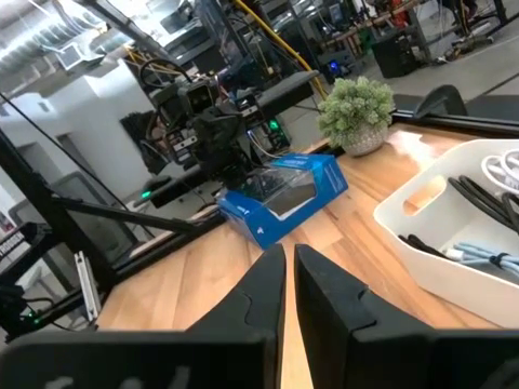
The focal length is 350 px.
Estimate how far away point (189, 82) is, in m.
0.643
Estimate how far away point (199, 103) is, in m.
0.610
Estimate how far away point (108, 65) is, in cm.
479.4
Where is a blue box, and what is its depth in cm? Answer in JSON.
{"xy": [289, 189], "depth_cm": 56.8}
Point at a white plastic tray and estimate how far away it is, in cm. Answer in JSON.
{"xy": [450, 222], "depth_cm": 35.2}
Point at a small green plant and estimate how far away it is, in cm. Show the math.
Pixel: (356, 107)
Edge pixels: (320, 114), (392, 107)
Size in the image = sqrt((392 - 320)**2 + (114 - 107)**2) = 72 px
Actual size ~ 12.6 cm
Depth = focal length * actual size / size in the image = 350 * 12.6 / 72 = 61.2 cm
